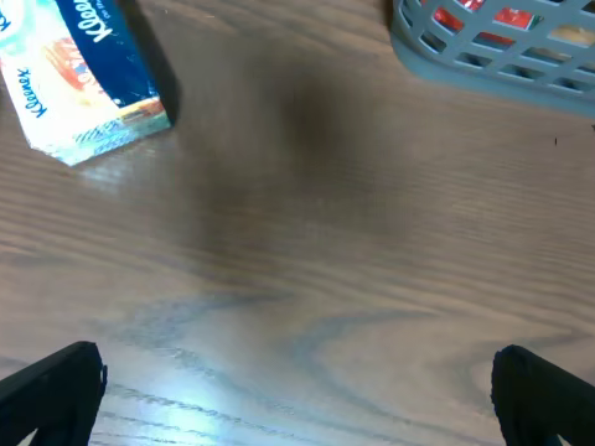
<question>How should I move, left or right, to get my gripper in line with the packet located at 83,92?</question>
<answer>left</answer>
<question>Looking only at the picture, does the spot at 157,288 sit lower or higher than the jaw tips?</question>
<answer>higher</answer>
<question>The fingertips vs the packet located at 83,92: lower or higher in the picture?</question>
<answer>lower</answer>
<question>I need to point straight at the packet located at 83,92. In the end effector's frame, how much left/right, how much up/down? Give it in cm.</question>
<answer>left by 11.7 / up by 4.0</answer>
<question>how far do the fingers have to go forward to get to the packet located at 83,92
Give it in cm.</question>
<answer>15.9</answer>
